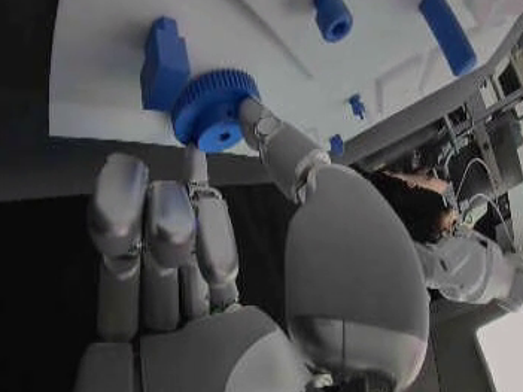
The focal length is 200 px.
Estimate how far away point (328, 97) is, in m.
0.171
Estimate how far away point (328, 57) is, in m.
0.103
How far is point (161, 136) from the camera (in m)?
0.147
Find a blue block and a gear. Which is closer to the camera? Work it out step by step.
Blue block: pixel (163, 60), depth ≈ 5.9 cm
Gear: pixel (210, 111), depth ≈ 11.5 cm
Comparison: 5.9 < 11.5
Closer to the camera: blue block
